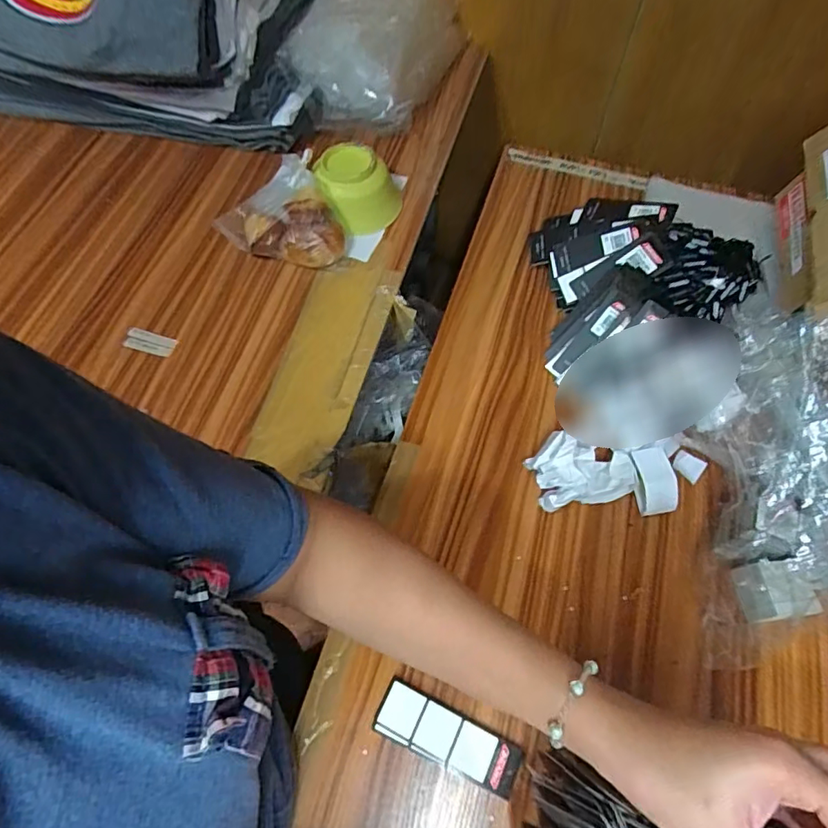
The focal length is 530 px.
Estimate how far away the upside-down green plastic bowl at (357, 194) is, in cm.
71.1
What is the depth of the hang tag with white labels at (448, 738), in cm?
44.4
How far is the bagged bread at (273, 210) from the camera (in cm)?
68.1
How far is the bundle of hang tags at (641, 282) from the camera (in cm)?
64.5
